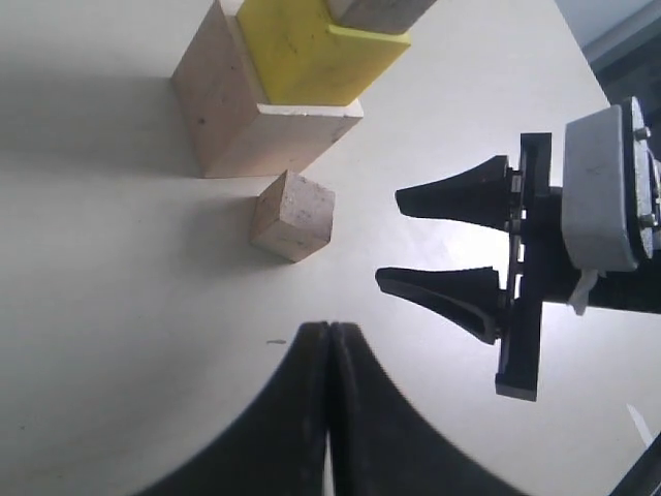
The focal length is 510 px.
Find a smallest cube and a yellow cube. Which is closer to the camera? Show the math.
Smallest cube: pixel (292, 221), depth ≈ 30.7 cm
Yellow cube: pixel (311, 61), depth ≈ 25.5 cm
Comparison: 25.5 < 30.7
Closer to the camera: yellow cube
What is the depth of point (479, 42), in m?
0.65
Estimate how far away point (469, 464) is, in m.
0.07
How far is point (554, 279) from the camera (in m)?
0.25
